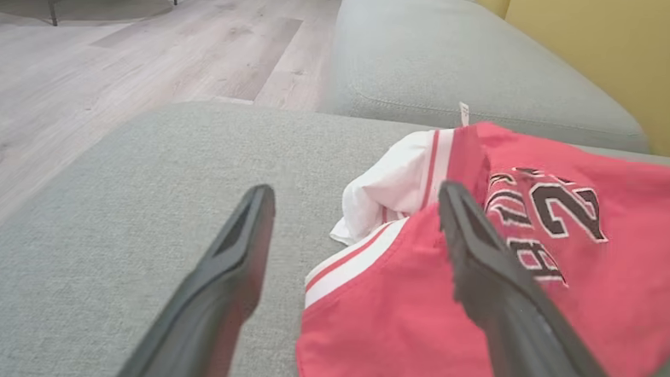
Q: Estimate depth: the spot at pixel <598, 135>. A rough figure will do.
A: Approx. 26 inches
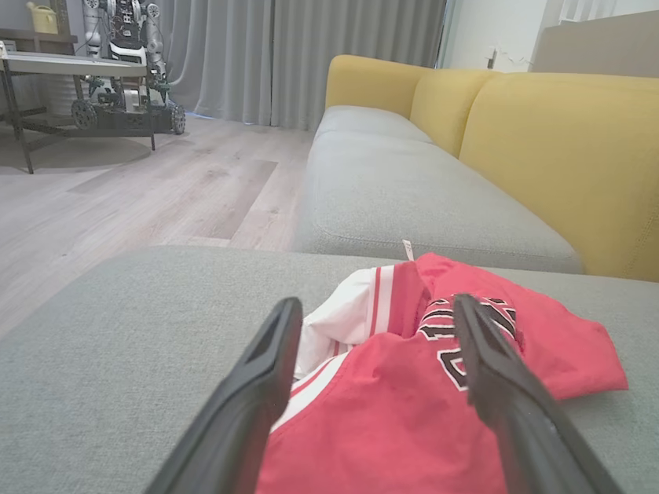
Q: Estimate depth: the spot at pixel <333, 440>. A rough figure will do.
A: Approx. 8 inches
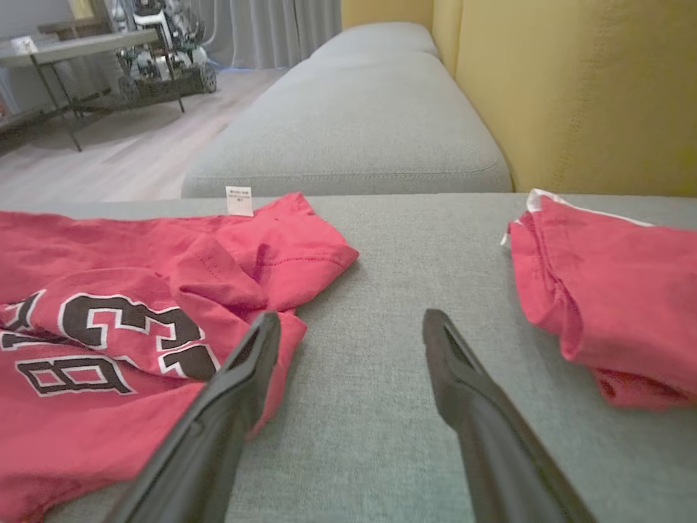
Q: Estimate depth: the spot at pixel <420, 301>. A rough figure will do.
A: Approx. 10 inches
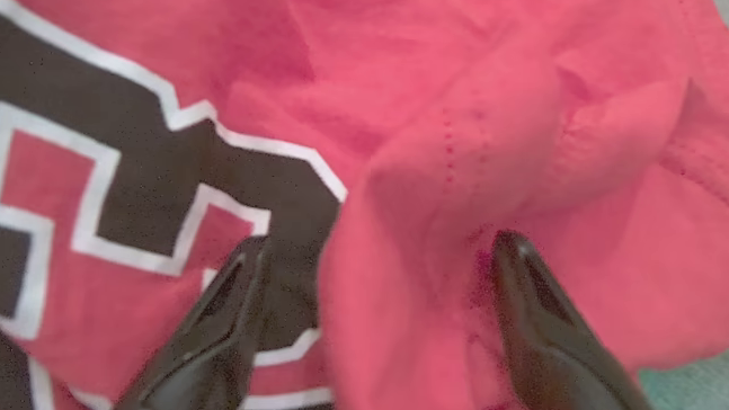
Q: Estimate depth: the spot at pixel <198, 232>. A rough figure will do.
A: Approx. 4 inches
